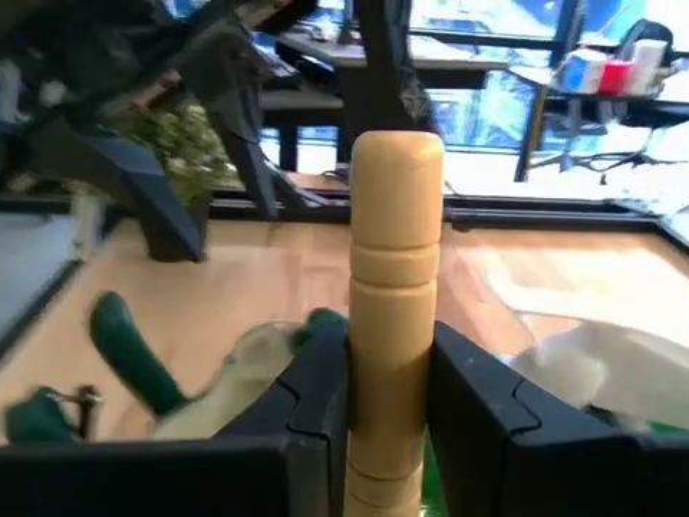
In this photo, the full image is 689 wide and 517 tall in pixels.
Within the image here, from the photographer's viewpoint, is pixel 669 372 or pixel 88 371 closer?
pixel 669 372

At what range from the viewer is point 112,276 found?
473mm

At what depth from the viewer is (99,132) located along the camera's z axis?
0.209 meters

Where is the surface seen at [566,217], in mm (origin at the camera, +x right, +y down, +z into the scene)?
(306, -56, 638)

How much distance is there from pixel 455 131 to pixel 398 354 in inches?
130.39

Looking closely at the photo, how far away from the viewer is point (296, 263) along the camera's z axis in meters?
0.517

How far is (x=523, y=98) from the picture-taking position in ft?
9.387

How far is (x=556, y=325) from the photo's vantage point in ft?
1.474

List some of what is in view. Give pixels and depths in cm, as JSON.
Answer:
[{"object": "wooden handle", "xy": [394, 287], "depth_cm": 8.5}]

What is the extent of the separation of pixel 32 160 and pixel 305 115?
0.806 metres

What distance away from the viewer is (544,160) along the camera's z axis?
3.249 m

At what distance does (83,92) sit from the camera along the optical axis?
0.200m

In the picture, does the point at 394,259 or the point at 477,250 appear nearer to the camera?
the point at 394,259

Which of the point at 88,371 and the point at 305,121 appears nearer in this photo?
the point at 88,371

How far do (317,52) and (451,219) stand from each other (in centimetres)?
61.2

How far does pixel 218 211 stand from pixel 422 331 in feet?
1.771

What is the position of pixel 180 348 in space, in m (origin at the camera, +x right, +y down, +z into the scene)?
(-0.137, 0.075, 0.388)

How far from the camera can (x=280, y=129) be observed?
0.975m
